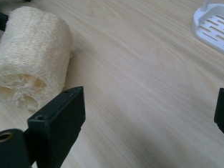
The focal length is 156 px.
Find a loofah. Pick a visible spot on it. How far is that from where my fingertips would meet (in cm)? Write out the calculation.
Where the fingertips would meet: pixel (146, 91), depth ≈ 11.2 cm
Loofah: pixel (27, 57), depth ≈ 12.3 cm
Forward = object depth - fingertip depth = 12.3 - 11.2 = 1.1 cm
Right of the fingertips ≈ -9.4 cm
Down from the fingertips ≈ -2.6 cm
Total distance = sqrt(forward^2 + right^2 + down^2) = sqrt(1.1^2 + (-9.4)^2 + (-2.6)^2) = 9.8 cm
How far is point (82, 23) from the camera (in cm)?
23.0
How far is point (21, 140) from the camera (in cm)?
5.4
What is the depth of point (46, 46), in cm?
13.7
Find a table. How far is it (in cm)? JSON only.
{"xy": [144, 68], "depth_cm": 18.0}
